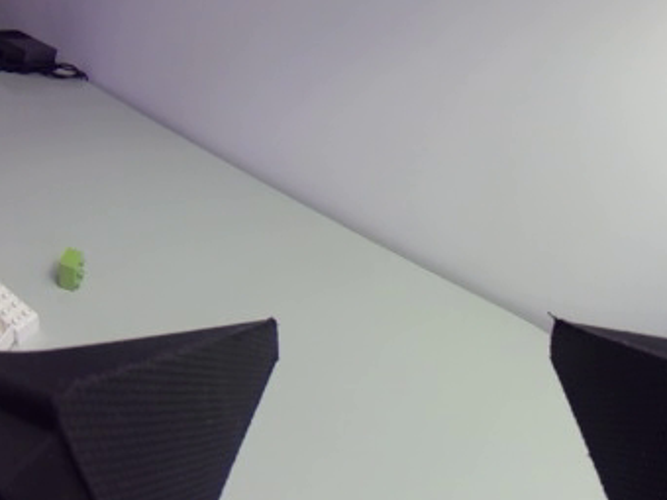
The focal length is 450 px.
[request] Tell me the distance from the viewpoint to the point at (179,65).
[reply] approx. 86.0 centimeters
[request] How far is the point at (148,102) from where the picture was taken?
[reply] approx. 92.1 centimeters
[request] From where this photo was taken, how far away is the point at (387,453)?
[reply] approx. 40.2 centimeters
